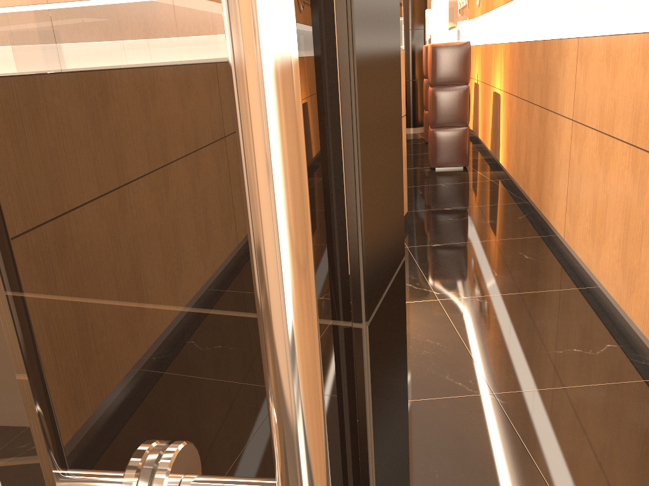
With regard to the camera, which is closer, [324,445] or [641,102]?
[324,445]

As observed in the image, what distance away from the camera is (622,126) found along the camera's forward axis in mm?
2859

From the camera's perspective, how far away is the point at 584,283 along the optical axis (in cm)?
349

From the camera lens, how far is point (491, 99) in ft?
23.8

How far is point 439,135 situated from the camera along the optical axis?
6.84 metres

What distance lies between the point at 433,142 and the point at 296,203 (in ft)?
22.7

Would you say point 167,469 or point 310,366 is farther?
point 167,469

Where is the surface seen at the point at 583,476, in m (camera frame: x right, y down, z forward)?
(0.90, 0.81, 1.95)

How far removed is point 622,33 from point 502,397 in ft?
6.33

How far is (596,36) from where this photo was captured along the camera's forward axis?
3228 mm

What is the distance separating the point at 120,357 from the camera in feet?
0.73

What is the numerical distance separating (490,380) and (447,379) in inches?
7.6

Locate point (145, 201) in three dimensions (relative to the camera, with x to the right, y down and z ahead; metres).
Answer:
(-0.08, -0.02, 0.25)

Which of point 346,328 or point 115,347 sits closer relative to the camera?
point 115,347

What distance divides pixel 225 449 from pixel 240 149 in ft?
0.72

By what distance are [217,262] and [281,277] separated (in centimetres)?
14

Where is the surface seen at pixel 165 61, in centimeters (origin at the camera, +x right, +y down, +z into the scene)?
(-8, -9, 27)

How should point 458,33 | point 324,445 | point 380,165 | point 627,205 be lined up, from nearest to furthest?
point 324,445 → point 380,165 → point 627,205 → point 458,33

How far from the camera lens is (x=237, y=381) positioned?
0.37m

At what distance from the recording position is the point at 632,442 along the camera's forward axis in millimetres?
2100

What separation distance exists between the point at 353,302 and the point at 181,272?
0.83 metres

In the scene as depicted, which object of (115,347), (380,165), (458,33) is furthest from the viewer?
(458,33)

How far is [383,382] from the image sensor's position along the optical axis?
50.1 inches
